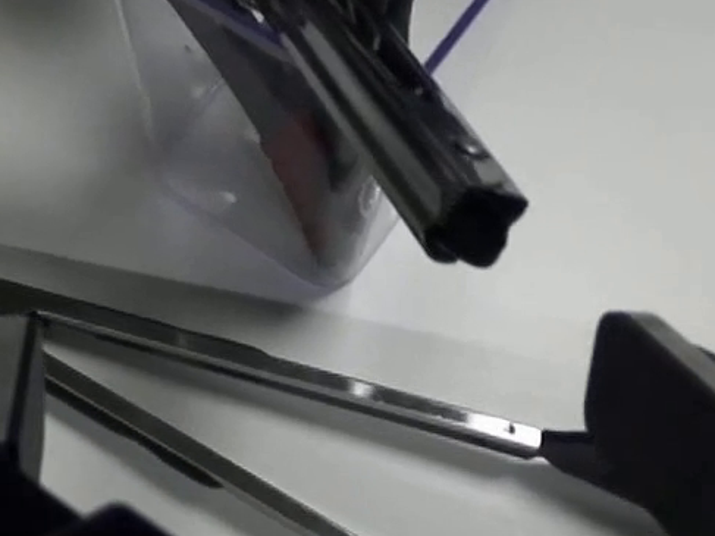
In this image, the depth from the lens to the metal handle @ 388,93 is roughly 203 millimetres.
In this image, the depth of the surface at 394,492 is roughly 379 millimetres.
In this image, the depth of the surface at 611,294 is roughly 416 millimetres.
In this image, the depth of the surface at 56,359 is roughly 369 millimetres.
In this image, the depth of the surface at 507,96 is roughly 445 millimetres.
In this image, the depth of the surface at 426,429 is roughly 383 millimetres.
